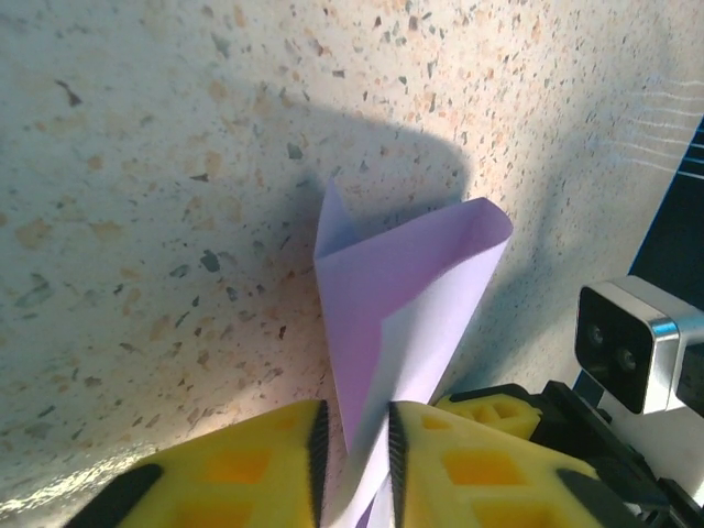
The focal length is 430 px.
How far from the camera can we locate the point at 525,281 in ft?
0.74

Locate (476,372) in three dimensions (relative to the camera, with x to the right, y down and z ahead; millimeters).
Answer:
(67, 58, 228)

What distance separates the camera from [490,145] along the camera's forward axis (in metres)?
0.14

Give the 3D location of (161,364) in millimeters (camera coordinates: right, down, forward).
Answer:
(-36, 19, 80)

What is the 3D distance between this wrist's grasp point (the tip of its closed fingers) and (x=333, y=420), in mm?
48

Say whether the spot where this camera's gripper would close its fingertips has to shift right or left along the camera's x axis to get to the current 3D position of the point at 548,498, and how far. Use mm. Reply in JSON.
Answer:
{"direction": "right", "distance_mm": 24}

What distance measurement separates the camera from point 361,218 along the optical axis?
10.7 cm

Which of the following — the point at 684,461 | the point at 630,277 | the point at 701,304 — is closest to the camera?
the point at 684,461

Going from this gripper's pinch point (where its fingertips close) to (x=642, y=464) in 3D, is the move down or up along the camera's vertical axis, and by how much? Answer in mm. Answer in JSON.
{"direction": "down", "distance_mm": 47}

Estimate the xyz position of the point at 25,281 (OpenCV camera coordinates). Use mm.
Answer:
(-45, 2, 59)

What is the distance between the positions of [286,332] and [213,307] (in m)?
0.02

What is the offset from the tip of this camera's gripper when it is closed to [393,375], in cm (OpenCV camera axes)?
(0.8, -0.9, 0.5)

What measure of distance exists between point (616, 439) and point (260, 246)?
174 mm

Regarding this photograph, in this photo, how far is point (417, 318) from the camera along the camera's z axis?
9.6 centimetres

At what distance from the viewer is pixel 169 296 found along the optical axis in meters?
0.08

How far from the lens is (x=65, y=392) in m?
0.07

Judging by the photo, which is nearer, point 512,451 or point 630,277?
point 512,451

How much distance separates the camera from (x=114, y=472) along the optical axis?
82mm

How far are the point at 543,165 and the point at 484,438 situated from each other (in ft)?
0.48

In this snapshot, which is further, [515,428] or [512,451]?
[515,428]

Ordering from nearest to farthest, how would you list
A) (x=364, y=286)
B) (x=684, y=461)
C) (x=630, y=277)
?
1. (x=364, y=286)
2. (x=684, y=461)
3. (x=630, y=277)

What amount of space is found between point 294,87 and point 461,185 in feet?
0.25

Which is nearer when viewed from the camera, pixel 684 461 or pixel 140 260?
pixel 140 260

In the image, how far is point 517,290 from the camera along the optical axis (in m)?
0.22

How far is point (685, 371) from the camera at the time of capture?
147 millimetres

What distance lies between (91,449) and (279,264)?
0.05 m
